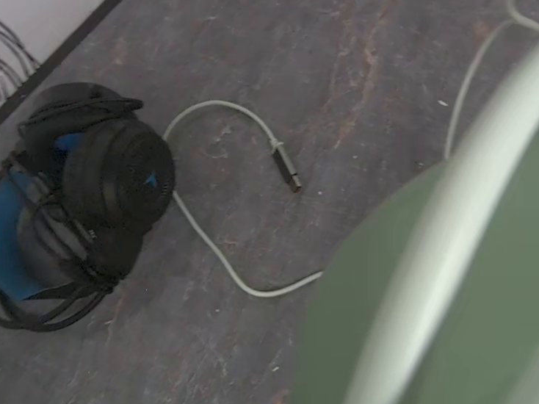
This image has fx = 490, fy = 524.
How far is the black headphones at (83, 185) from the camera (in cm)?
44.4
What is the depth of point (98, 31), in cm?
58.7
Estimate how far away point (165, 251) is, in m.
0.476
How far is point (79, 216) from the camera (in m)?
0.421
